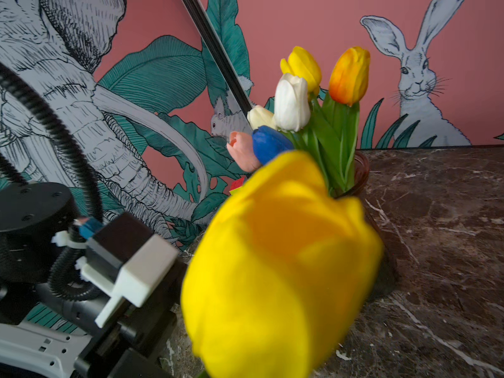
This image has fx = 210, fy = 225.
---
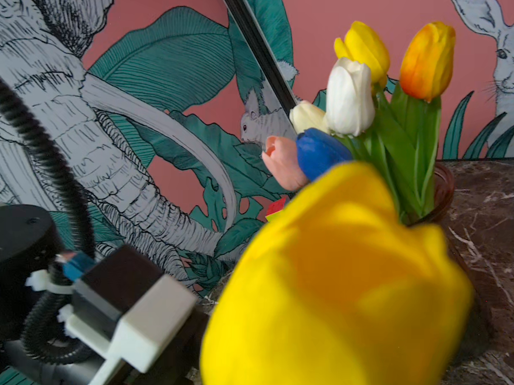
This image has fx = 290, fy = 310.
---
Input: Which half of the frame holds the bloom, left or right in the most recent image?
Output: right
